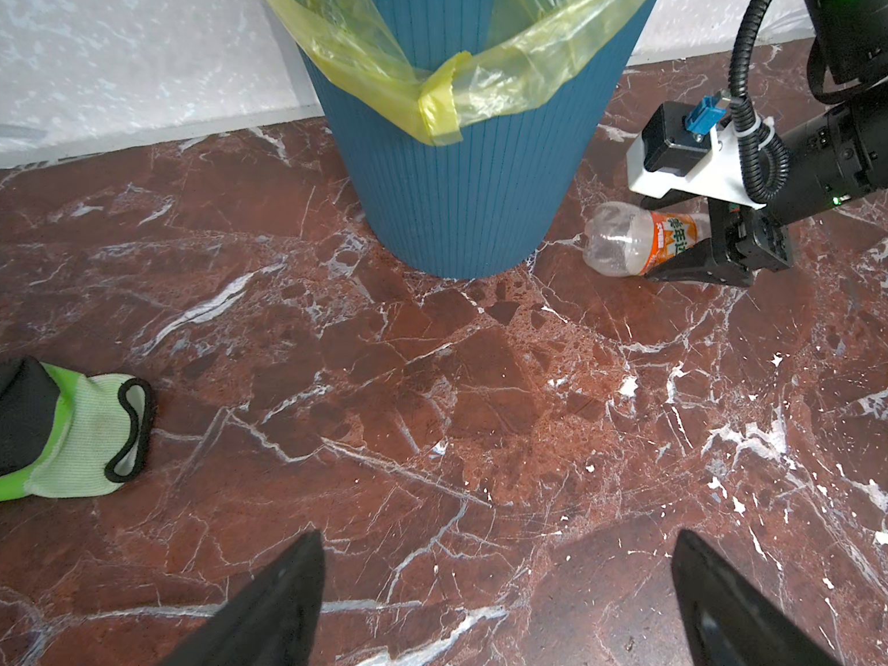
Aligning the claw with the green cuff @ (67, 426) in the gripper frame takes 306 mm left and 92 mm down.
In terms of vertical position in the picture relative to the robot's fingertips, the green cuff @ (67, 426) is further up.
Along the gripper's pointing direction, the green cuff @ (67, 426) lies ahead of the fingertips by 163 mm.
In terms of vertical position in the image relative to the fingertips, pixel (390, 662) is further down.
